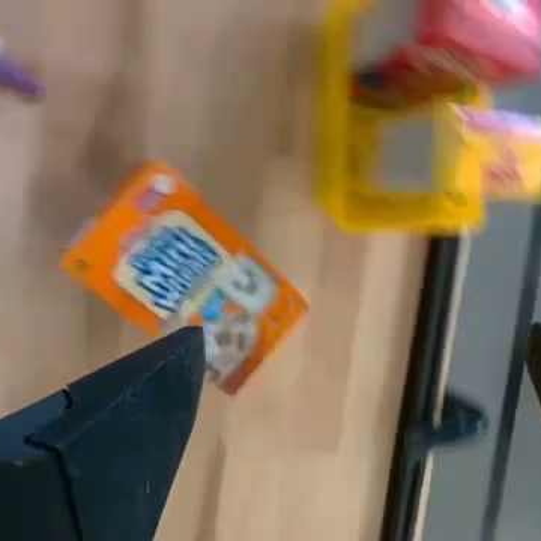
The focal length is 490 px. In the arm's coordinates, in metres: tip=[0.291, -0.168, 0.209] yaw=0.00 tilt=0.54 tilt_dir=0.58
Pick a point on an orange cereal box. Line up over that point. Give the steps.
Orange cereal box: at (160, 256)
Spot straight below the gripper: (206, 278)
Gap right in the picture ≈ -0.024 m
Gap up in the picture ≈ 0.012 m
Picture right, in the arm's axes = (cos(yaw), sin(yaw)) = (cos(0.00), sin(0.00)) = (1.000, 0.000)
Picture up, in the arm's axes = (-sin(yaw), cos(yaw)) = (0.000, 1.000)
Move = gap right × picture right + gap up × picture up = -0.024 × (1.000, 0.000) + 0.012 × (0.000, 1.000) = (-0.024, 0.012) m
Goal = tip + move = (0.291, -0.168) + (-0.024, 0.012) = (0.267, -0.156) m
Length of the move = √((-0.024)² + 0.012²) = 0.027 m
Lined up to begin with (within 0.02 m)? 0.027 ≥ 0.02, so no
